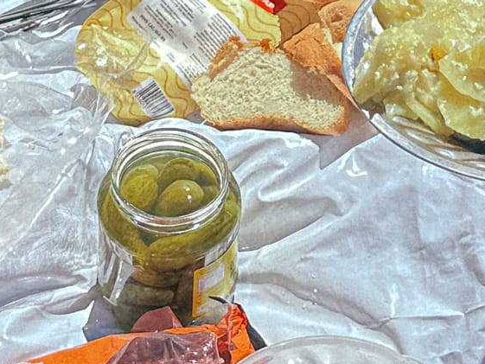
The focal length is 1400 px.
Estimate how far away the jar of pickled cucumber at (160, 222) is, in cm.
207.2
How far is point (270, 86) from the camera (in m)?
2.375
